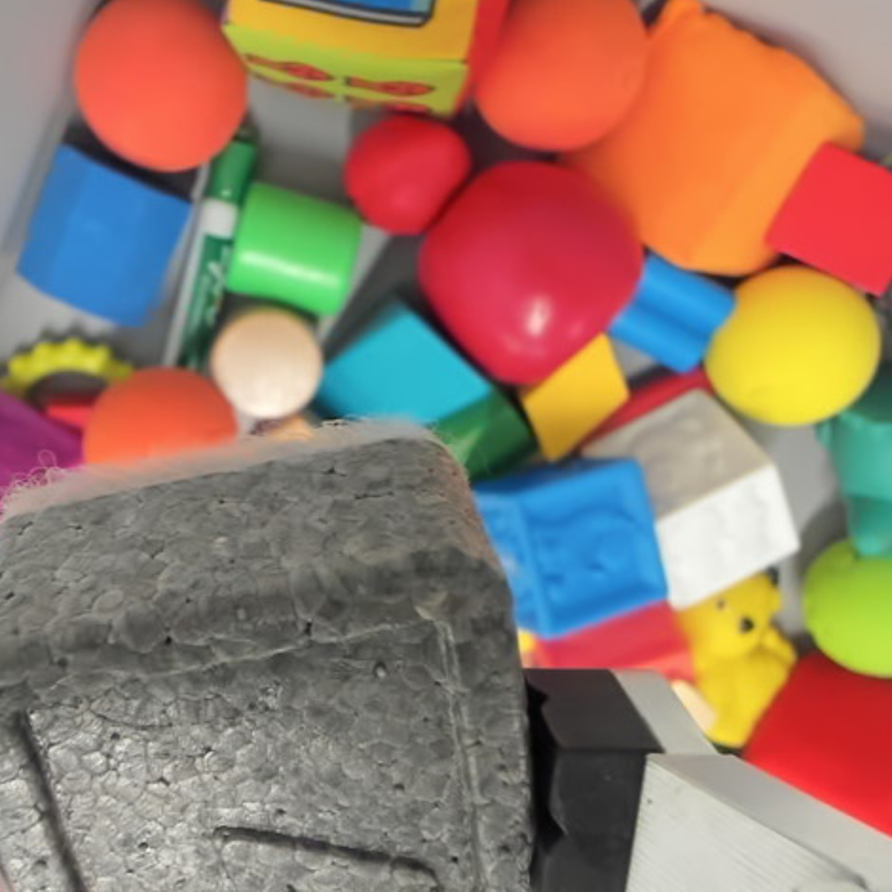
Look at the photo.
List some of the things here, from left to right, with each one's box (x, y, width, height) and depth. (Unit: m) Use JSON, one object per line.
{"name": "blue block", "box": [19, 146, 171, 180], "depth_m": 0.338}
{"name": "orange ball", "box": [84, 368, 153, 95], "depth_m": 0.346}
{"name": "green marker", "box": [163, 137, 95, 233], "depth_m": 0.385}
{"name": "green cylinder block", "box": [228, 182, 134, 135], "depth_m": 0.359}
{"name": "blue block", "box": [317, 302, 176, 123], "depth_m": 0.368}
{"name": "blue block", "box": [473, 459, 193, 181], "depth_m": 0.353}
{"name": "white block", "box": [583, 391, 216, 218], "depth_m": 0.371}
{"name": "blue block", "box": [609, 254, 125, 118], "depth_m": 0.382}
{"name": "yellow bear figurine", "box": [678, 575, 117, 173], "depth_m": 0.431}
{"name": "yellow ball", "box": [706, 266, 175, 159], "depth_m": 0.367}

